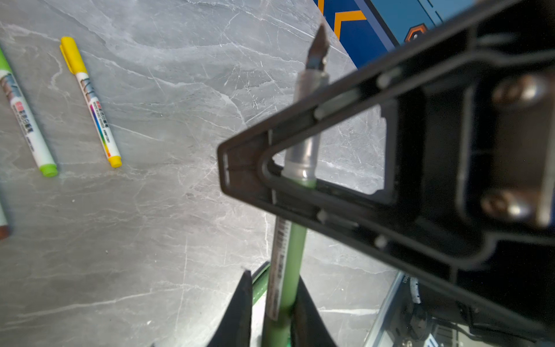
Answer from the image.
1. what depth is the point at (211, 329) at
approximately 7.4 in
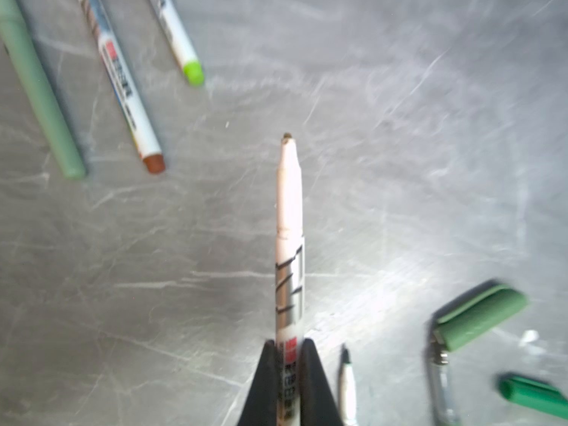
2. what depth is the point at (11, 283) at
approximately 5.4 in
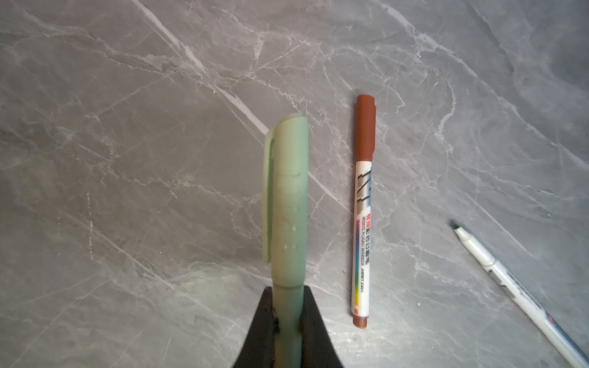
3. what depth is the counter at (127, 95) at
approximately 5.5 in
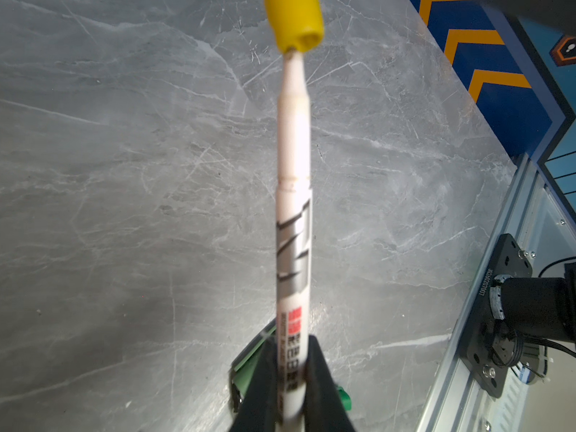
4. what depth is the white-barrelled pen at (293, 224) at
approximately 2.6 in
